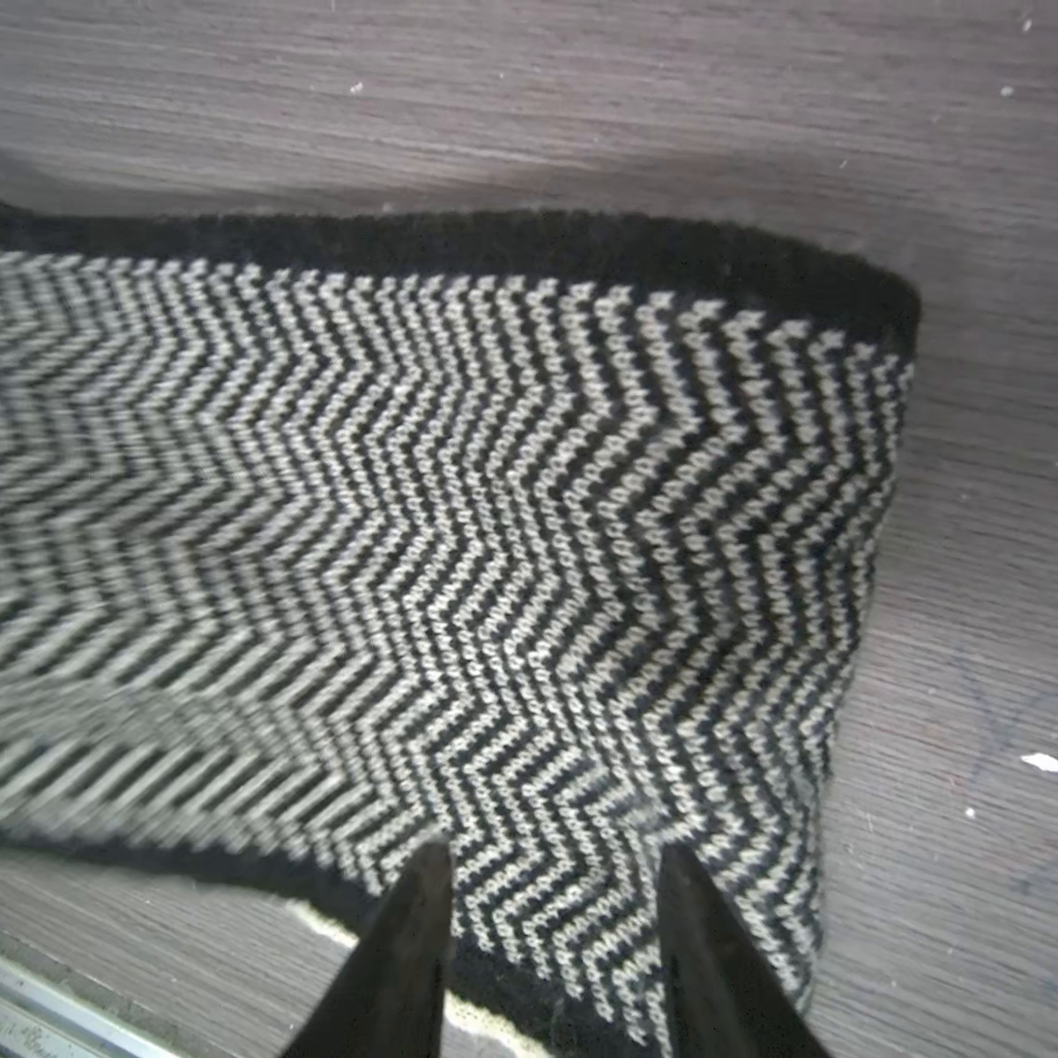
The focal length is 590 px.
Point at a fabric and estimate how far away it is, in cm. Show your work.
Location: (282, 545)
Edges: (260, 887), (342, 219)
Size in pixels = sqrt((342 - 260)^2 + (887 - 219)^2) = 673 px
Physical size: about 20.8 cm
Distance = focal length * physical size / size in pixels = 590 * 20.8 / 673 = 18.2 cm
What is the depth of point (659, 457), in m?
0.142
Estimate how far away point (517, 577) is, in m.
0.160
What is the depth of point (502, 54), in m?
0.173
